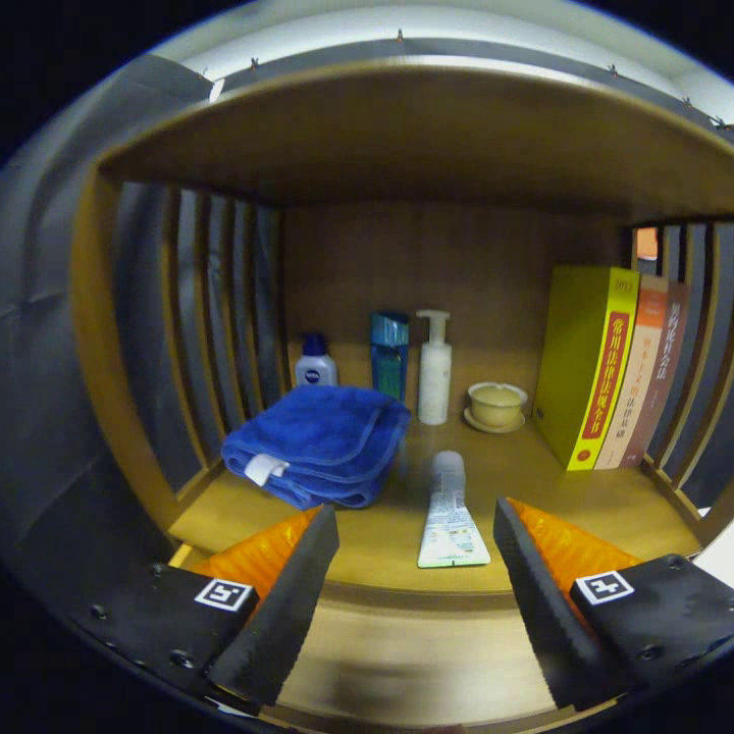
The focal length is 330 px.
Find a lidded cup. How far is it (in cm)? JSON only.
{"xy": [497, 405], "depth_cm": 45.4}
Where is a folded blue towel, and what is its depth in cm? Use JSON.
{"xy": [319, 443], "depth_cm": 32.7}
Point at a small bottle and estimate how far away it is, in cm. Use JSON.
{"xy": [315, 362], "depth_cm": 49.8}
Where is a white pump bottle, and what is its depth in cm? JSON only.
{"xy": [434, 367], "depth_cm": 48.5}
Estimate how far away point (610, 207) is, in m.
0.329
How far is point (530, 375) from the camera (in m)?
0.517
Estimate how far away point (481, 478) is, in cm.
37.5
